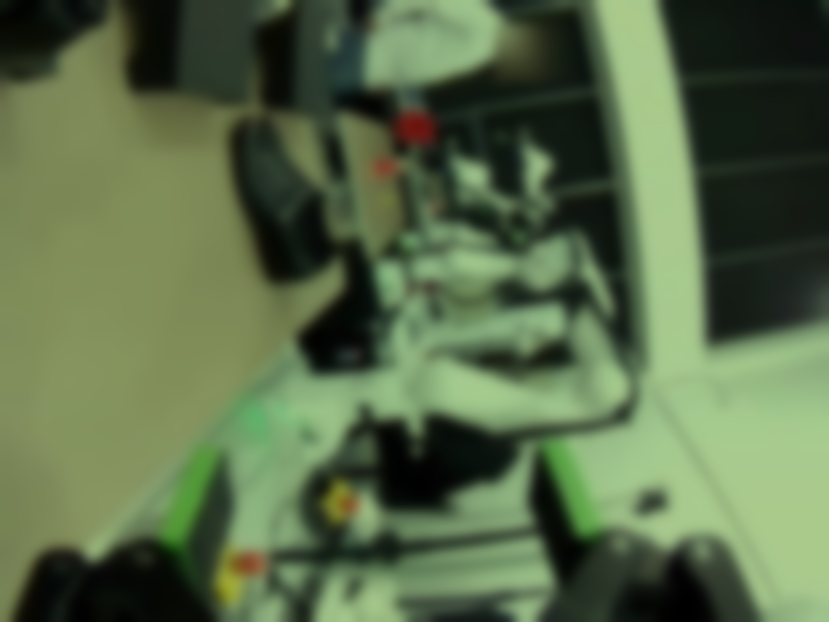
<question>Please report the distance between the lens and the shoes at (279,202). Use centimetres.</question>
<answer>80.1 cm</answer>
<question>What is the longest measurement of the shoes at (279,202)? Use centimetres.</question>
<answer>26.5 cm</answer>
